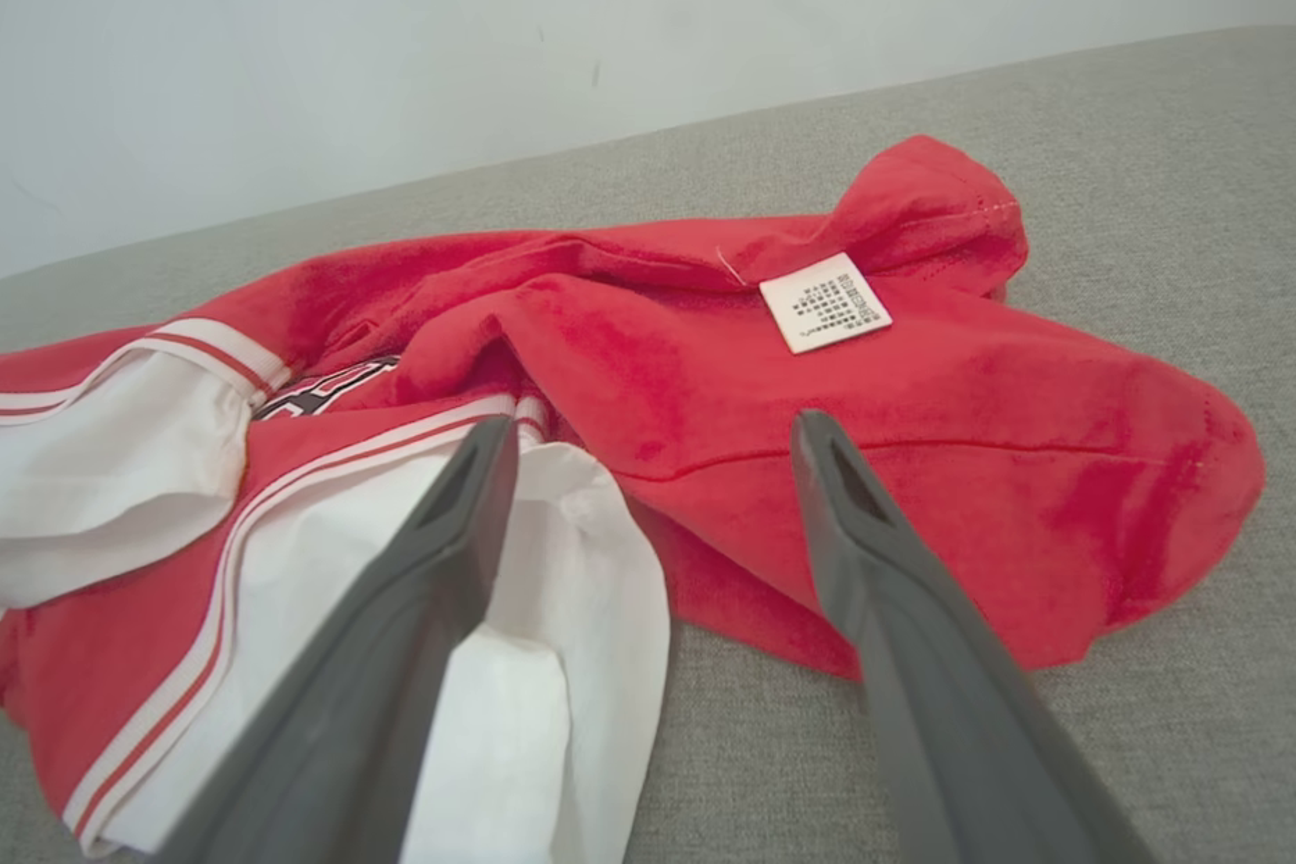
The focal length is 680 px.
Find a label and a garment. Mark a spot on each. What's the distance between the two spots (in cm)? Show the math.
Label: pixel (823, 303), depth ≈ 18.4 cm
Garment: pixel (95, 456), depth ≈ 19.6 cm
Difference in the image plane ≈ 21.6 cm
Depth difference = 19.6 − 18.4 = 1.2 cm
Straight-line distance = √(difference in the image plane² + depth difference²) = √(21.6² + 1.2²) = 21.6 cm
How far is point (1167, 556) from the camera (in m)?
0.142
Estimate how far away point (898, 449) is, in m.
0.151
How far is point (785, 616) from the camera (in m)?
0.159
